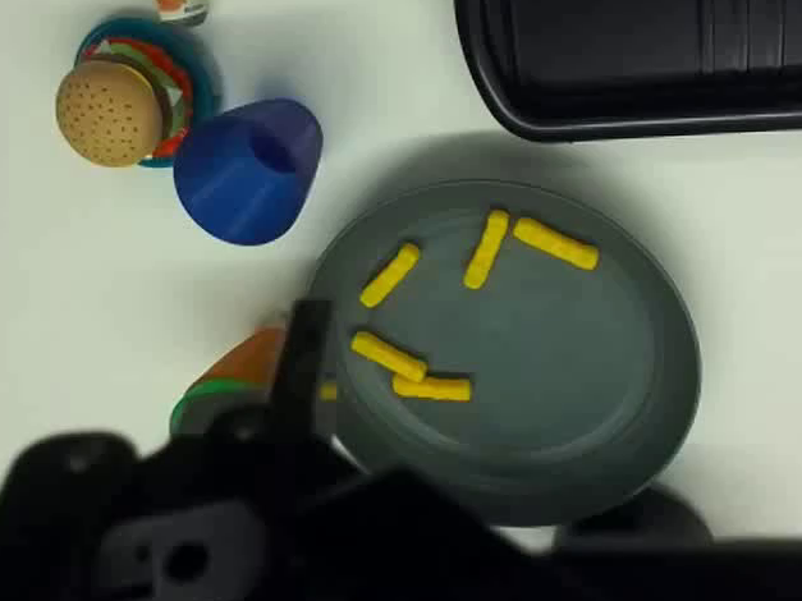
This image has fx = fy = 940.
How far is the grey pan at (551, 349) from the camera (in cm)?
58.2
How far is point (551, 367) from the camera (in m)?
0.604
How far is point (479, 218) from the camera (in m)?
0.577
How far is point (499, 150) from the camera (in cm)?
56.5
